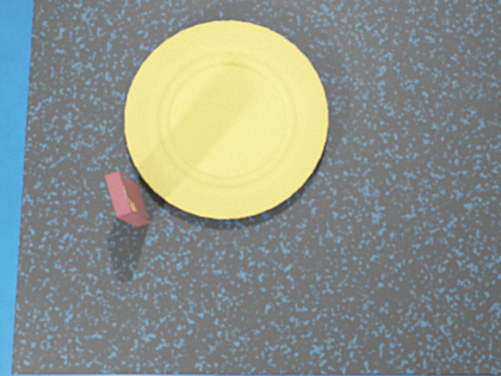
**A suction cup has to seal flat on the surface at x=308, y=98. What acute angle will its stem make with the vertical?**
11°

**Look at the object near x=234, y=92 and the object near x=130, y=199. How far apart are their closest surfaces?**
0.008 m

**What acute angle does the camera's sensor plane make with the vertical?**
81°

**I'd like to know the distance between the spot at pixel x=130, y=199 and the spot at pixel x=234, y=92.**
0.144 m

